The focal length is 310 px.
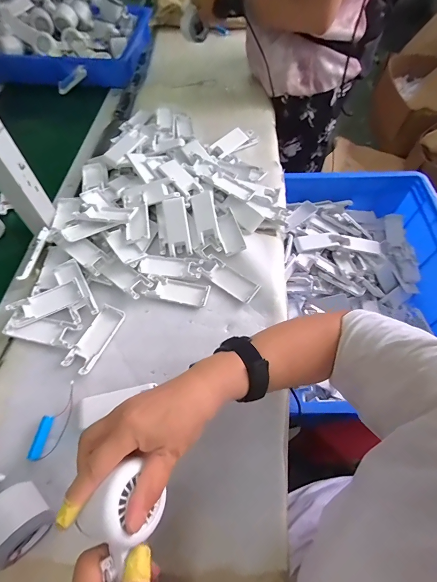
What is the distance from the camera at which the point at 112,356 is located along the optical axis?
1.460ft

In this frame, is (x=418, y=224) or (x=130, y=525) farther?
(x=418, y=224)

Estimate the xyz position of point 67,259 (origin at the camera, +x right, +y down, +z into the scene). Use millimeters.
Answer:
(-252, -53, 512)

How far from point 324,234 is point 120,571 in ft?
2.25

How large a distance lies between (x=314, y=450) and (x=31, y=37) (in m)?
1.16

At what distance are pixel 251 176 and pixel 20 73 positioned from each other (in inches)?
27.31

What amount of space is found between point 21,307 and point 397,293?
0.74 meters

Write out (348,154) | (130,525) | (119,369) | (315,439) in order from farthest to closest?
(348,154) > (315,439) > (119,369) > (130,525)

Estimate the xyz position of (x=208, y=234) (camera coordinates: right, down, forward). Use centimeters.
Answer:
(-1.7, -9.9, 53.7)

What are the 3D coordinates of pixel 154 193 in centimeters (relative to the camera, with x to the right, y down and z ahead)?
(-11.4, -17.4, 54.4)

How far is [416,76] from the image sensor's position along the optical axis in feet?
5.31

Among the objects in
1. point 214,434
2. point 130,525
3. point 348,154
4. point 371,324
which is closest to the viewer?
point 130,525

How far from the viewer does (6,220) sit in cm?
58.3

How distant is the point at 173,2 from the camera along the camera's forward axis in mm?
875

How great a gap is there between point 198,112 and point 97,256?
1.618ft

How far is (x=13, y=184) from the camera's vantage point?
45.0cm

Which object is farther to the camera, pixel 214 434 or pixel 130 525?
pixel 214 434

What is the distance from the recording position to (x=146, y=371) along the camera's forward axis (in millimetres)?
440

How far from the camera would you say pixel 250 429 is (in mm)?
395

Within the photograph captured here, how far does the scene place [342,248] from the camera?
70.6 centimetres

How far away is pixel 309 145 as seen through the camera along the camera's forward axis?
862 mm

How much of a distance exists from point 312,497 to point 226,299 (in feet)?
1.02

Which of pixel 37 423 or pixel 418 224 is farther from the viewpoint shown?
pixel 418 224
